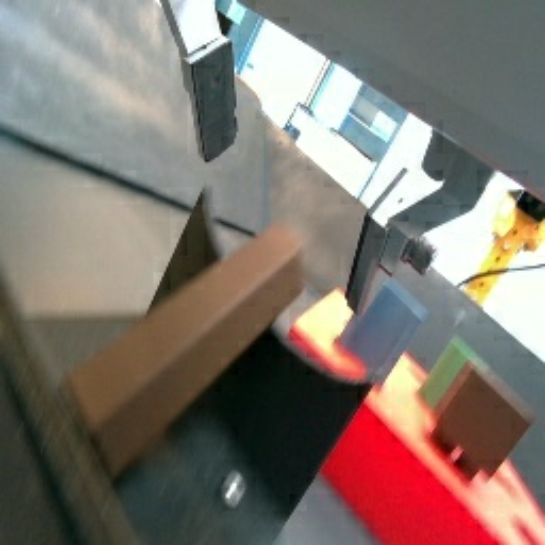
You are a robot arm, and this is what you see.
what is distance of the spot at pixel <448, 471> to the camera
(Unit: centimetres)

approximately 20.4 centimetres

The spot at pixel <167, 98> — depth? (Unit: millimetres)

approximately 422 millimetres

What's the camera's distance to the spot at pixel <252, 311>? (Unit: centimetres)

approximately 13.8 centimetres

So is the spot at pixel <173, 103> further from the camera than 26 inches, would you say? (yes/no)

no

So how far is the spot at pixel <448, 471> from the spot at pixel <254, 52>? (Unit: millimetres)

approximately 4072 millimetres

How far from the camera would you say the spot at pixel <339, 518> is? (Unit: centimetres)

approximately 19.6 centimetres

